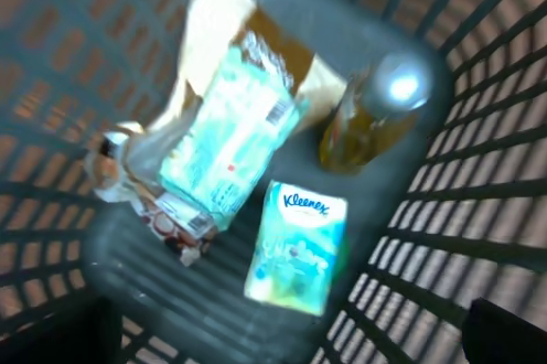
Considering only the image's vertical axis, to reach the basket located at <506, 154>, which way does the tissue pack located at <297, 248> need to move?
up
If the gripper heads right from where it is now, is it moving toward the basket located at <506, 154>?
Yes.
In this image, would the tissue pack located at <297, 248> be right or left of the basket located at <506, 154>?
left
